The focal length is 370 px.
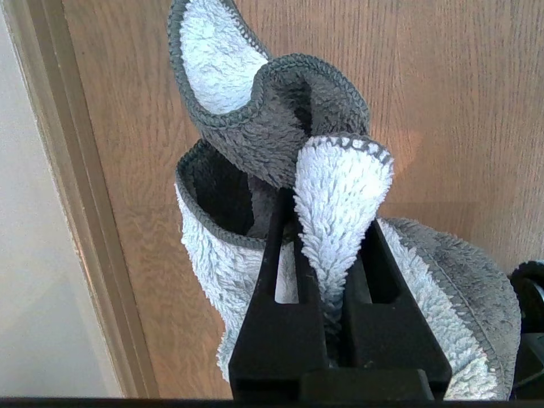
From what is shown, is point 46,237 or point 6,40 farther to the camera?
point 46,237

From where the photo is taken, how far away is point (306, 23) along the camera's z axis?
0.412 m

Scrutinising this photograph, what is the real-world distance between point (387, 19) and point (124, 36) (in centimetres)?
29.2

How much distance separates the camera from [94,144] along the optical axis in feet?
1.540

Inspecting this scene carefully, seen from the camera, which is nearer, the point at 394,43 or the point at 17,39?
the point at 17,39

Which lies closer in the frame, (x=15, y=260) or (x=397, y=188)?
(x=15, y=260)

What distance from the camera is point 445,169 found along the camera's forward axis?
47.0 cm

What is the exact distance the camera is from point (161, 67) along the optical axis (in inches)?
17.09

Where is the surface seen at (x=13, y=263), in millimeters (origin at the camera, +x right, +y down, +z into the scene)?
(-248, 57, 361)

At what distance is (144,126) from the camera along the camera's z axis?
46.1cm

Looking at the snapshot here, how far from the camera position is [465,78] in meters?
0.425

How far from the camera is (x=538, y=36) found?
0.402 metres

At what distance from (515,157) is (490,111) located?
7.2cm

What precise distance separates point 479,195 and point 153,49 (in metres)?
0.445

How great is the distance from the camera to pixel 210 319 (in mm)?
584

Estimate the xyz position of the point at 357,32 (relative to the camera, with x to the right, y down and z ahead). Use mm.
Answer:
(95, -192, 413)

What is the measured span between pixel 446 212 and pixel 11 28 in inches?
20.86
